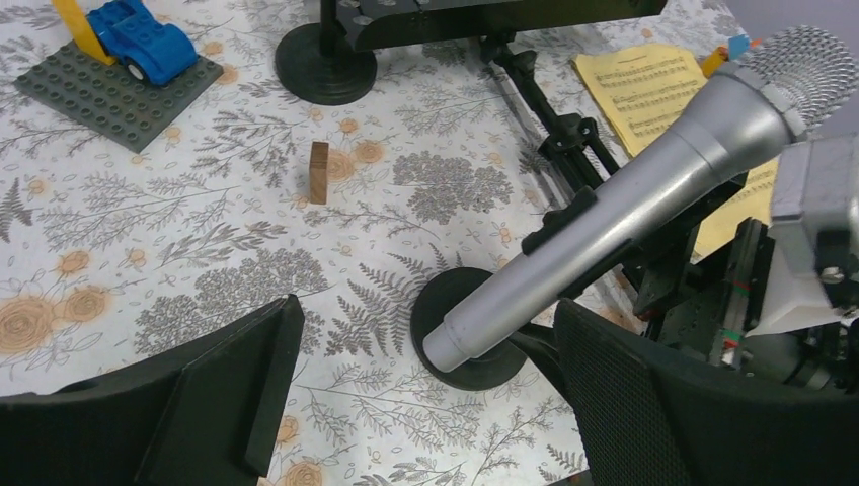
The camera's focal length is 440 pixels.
1. How far does the hand need to go straight ahead to be even with the microphone seen at x=774, y=91? In cm, please. Just the number.
8
2. Would a move to the left bring the gripper in line with the microphone seen at x=774, y=91? (Y/N)
N
